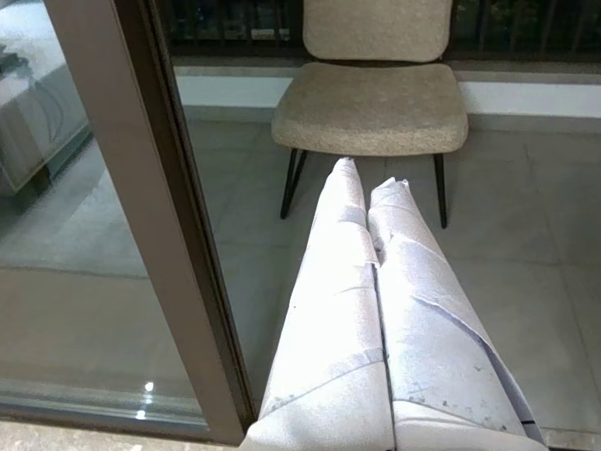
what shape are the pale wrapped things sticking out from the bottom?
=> long and tapered, narrowing toward the tips
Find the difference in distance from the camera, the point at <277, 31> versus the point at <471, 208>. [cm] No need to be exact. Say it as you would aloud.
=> thirty-nine centimetres
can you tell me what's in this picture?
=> two pale, wrapped-looking gripper fingers reach past a brown-framed glass door toward a padded chair on a grey tiled floor, with a dark railing behind it.
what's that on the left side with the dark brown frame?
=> a glass sliding door
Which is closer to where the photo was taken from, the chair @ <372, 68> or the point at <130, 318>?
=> the point at <130, 318>
